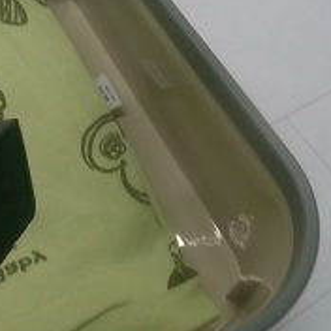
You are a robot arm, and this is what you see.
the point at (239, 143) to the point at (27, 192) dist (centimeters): 7.8
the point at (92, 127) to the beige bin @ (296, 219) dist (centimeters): 11.6
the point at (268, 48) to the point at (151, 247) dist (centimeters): 16.1
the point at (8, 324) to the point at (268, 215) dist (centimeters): 10.1
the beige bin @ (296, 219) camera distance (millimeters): 120
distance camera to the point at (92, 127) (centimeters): 20.3
